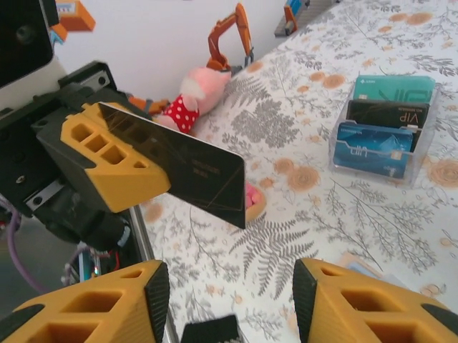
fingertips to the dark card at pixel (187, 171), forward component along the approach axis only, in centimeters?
6 centimeters

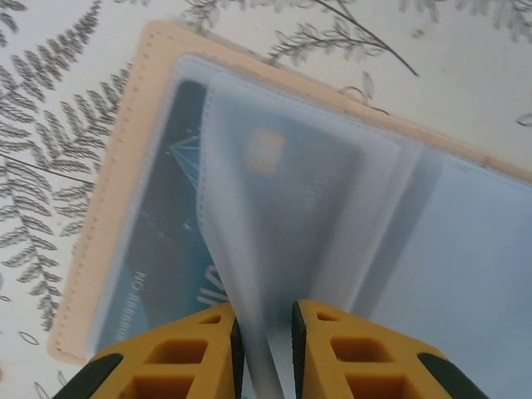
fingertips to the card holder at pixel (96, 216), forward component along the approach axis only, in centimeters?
2 centimeters

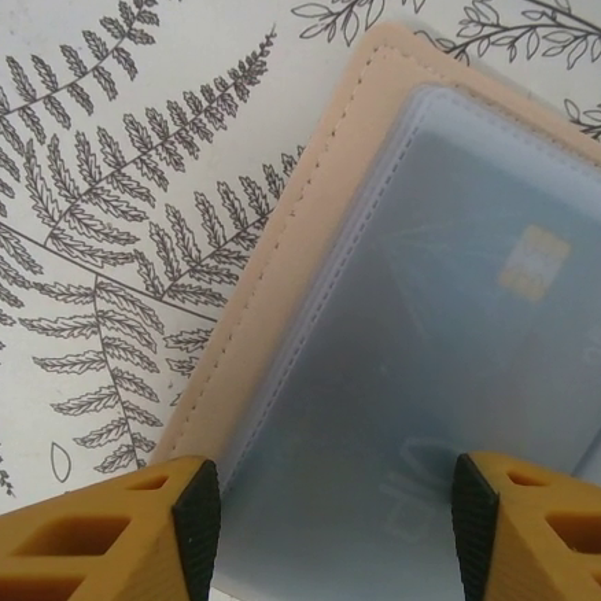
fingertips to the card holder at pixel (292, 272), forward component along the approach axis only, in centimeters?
2 centimeters

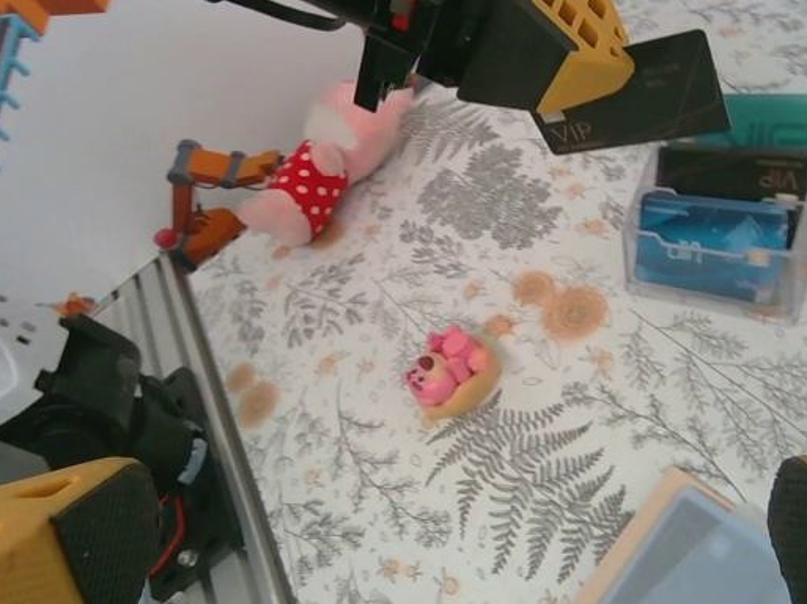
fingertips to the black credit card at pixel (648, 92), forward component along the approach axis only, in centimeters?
20 centimeters

